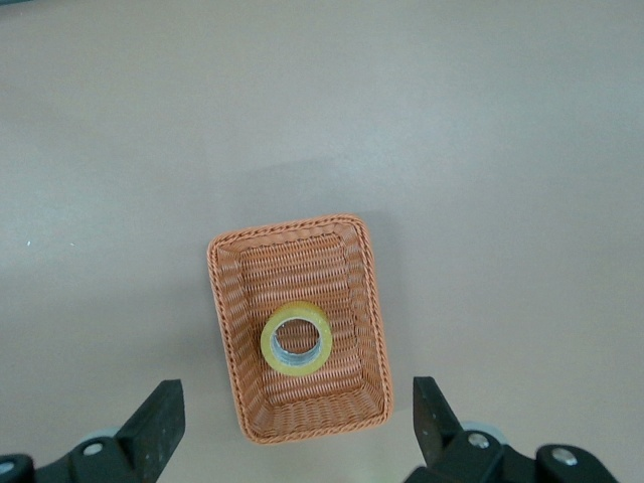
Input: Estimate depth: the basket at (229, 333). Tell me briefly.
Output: The scene depth at the basket at (229, 333) is 601mm.
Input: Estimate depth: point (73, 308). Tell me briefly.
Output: The scene depth at point (73, 308) is 640mm.
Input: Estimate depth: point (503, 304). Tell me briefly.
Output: The scene depth at point (503, 304) is 646mm.
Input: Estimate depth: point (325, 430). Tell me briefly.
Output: The scene depth at point (325, 430) is 607mm.
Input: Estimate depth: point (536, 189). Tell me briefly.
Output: The scene depth at point (536, 189) is 626mm.
